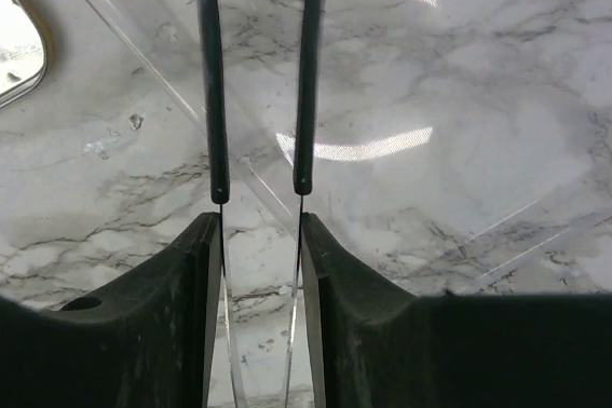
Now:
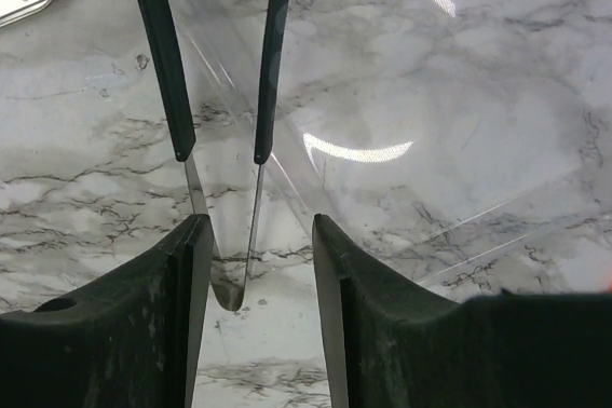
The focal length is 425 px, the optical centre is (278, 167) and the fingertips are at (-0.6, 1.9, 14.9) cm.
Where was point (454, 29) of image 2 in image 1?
[443, 50]
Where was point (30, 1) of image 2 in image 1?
[22, 79]
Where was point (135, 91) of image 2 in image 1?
[133, 150]
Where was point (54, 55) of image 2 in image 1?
[51, 126]
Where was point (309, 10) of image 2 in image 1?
[293, 51]
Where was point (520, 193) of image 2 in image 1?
[533, 200]
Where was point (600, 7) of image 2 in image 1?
[592, 8]
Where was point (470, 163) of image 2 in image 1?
[476, 177]
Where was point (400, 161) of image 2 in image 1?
[405, 183]
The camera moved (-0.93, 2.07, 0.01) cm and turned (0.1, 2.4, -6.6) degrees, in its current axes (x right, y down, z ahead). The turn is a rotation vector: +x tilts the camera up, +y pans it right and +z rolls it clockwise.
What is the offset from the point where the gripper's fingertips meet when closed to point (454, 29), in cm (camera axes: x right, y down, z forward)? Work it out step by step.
Match in image 1: (443, 50)
Lens distortion: small
Without the rotation = (443, 50) rotated by (-0.1, -2.4, 6.6) degrees = (435, 71)
Parallax in y = 71 - 29 = 42 px
Pixels from centre = 71 - 167 = -96 px
Depth = (focal length * move down - pixels from centre * move ahead) / parallax = (425 * 2.07 - (-96) * 0.01) / 42 = (879.75 - (-0.96)) / 42 = 880.71 / 42 = 21.0 cm
Right of the camera = (x - centre x) * depth / focal length = (454 - 278) * 21.0 / 425 = 8.7 cm
Down from the camera = (y - centre y) * depth / focal length = (29 - 167) * 21.0 / 425 = -6.8 cm
From the fingertips = (right, down, depth) - fingertips = (8.7, -6.8, 21.0) - (-0.6, 1.9, 14.9) = (9.3, -8.7, 6.1) cm
Between the fingers? no
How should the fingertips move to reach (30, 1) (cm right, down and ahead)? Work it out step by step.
Match in image 1: (22, 79)
Lens distortion: small
Without the rotation = (22, 79) rotated by (-0.1, -2.4, 6.6) degrees = (9, 47)
Parallax in y = 47 - 1 = 46 px
Pixels from centre = 47 - 167 = -120 px
Depth = (focal length * move down - pixels from centre * move ahead) / parallax = (425 * 2.07 - (-120) * 0.01) / 46 = (879.75 - (-1.2)) / 46 = 880.95 / 46 = 19.2 cm
Right of the camera: about -11.4 cm
Down from the camera: about -7.6 cm
From the fingertips = (right, down, depth) - fingertips = (-11.4, -7.6, 19.2) - (-0.6, 1.9, 14.9) = (-10.8, -9.5, 4.3) cm
Between the fingers? no
